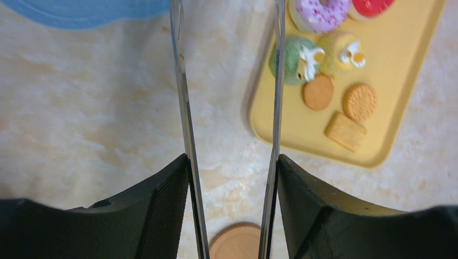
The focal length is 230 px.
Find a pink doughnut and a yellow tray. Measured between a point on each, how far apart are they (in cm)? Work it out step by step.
Pink doughnut: pixel (317, 17), depth ≈ 24.0 cm
Yellow tray: pixel (395, 35), depth ≈ 30.9 cm
Gap across the image ≈ 13.0 cm
Depth gap = 30.9 − 24.0 = 6.9 cm
Total distance = √(gap across the image² + depth gap²) = √(13.0² + 6.9²) = 14.7 cm
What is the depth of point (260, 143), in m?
0.286
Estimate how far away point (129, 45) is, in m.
0.229
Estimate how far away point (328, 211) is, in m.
0.069
